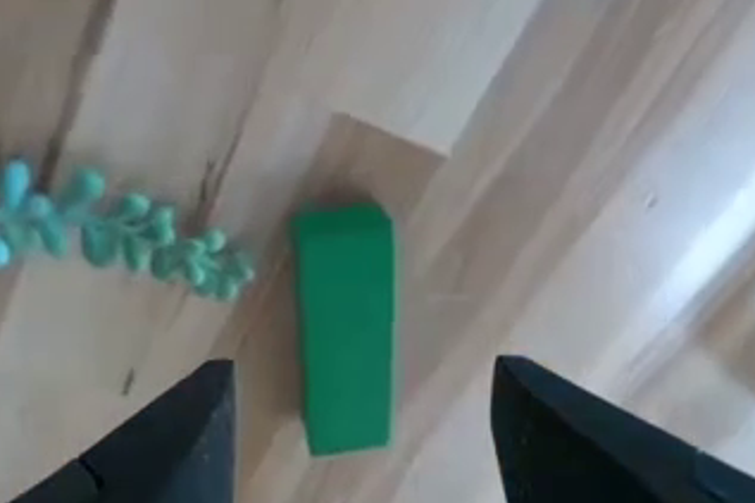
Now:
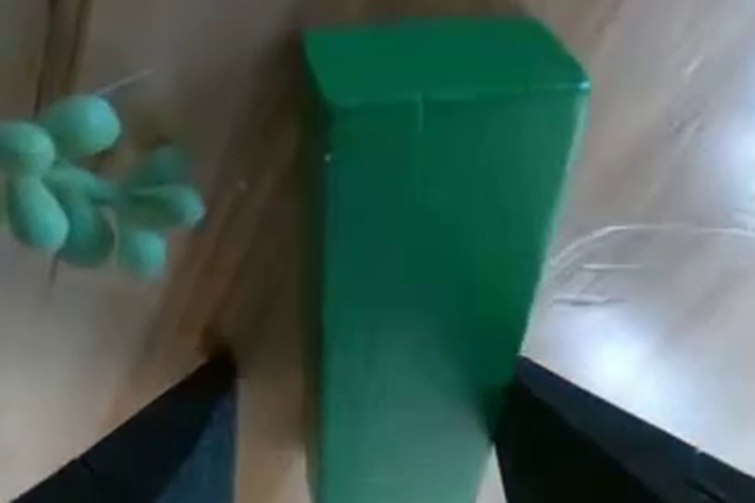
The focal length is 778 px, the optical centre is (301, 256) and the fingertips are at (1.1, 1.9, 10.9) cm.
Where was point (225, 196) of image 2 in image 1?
[261, 272]
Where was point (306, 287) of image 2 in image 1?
[295, 312]
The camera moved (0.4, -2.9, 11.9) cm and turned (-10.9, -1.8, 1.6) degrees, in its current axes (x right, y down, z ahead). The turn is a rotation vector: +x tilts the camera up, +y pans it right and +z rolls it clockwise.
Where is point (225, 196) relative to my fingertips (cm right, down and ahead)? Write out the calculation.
In image 1: (261, 272)
Lens distortion: too large to triangulate
Estimated depth ≈ 9.0 cm
Right of the camera = (x - centre x) × depth / focal length = (225 - 301) × 9.0 / 778 = -0.9 cm
Down from the camera = (y - centre y) × depth / focal length = (196 - 256) × 9.0 / 778 = -0.7 cm
Offset = (right, down, depth) - fingertips = (-0.9, -0.7, 9.0) - (1.1, 1.9, 10.9) = (-2.0, -2.6, -1.9) cm
Is that point where the fingertips would close? no
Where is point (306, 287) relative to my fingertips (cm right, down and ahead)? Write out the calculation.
In image 1: (295, 312)
Lens distortion: small
Without the rotation = (295, 312) rotated by (10.9, 1.8, -1.6) degrees = (319, 163)
Shift in y = 163 - 287 = -124 px
Pixels from centre = 163 - 256 = -93 px
Depth = (focal length × move down - pixels from centre × move ahead) / shift = (778 × (-2.9) - (-93) × 11.9) / (-124) = (-2256.2 - (-1106.7)) / (-124) = -1149.5 / (-124) = 9.3 cm
Right of the camera = (x - centre x) × depth / focal length = (306 - 301) × 9.3 / 778 = 0.1 cm
Down from the camera = (y - centre y) × depth / focal length = (287 - 256) × 9.3 / 778 = 0.4 cm
Offset = (right, down, depth) - fingertips = (0.1, 0.4, 9.3) - (1.1, 1.9, 10.9) = (-1.0, -1.5, -1.6) cm
Is that point where the fingertips would close? no
